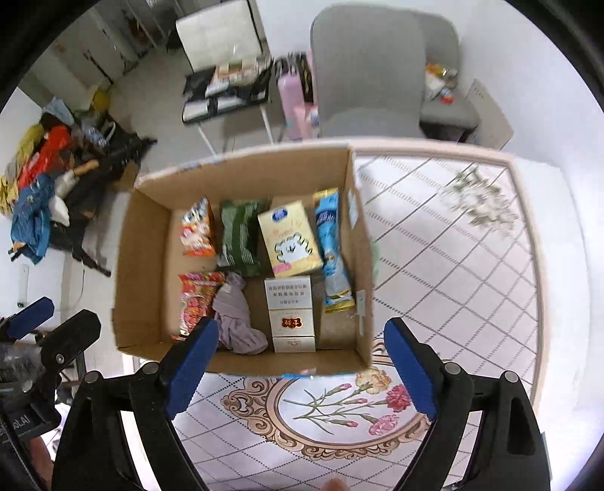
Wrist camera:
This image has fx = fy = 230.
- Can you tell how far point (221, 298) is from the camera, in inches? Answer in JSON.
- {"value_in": 11.8}
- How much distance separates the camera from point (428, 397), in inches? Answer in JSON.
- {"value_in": 2.5}
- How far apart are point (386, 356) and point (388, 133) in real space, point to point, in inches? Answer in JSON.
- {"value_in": 28.8}
